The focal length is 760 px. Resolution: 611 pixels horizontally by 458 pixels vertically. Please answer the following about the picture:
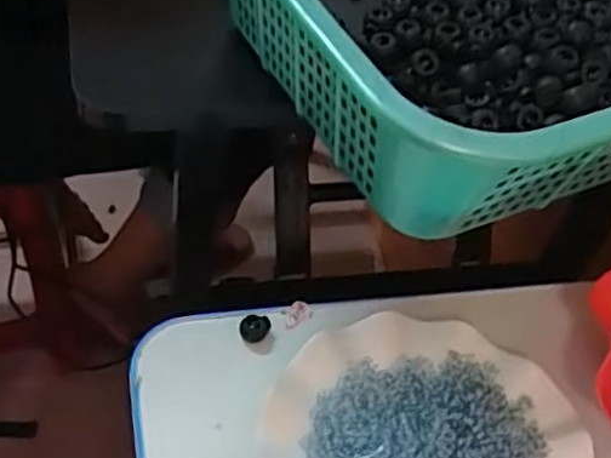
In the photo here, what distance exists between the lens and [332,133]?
432 millimetres

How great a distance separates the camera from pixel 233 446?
423 mm

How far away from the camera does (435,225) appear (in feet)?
1.345

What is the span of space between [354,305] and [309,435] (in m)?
0.111

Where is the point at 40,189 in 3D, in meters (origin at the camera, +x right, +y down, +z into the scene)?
(-0.315, -0.045, 0.880)

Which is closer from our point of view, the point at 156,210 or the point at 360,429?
the point at 360,429

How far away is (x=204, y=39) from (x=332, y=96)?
10.71 inches

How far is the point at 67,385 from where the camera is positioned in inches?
46.81

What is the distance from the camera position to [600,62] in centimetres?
43.6

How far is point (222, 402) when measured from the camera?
0.442 meters

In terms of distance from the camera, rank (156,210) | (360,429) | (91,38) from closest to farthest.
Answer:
(360,429) < (91,38) < (156,210)

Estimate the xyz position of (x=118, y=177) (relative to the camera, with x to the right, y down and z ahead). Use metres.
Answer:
(-0.354, -0.094, 1.409)

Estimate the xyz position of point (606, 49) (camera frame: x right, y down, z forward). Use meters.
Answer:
(0.163, -0.097, 0.445)

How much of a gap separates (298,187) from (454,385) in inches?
9.94

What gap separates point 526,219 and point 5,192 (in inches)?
22.53

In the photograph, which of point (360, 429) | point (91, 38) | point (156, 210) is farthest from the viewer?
point (156, 210)

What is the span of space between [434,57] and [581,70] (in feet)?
0.251

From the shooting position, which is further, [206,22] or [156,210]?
[156,210]

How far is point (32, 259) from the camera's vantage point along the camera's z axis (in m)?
0.991

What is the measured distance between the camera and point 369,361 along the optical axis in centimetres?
46.3

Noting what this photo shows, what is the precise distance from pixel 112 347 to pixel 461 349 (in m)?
0.728

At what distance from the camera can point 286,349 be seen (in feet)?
1.578
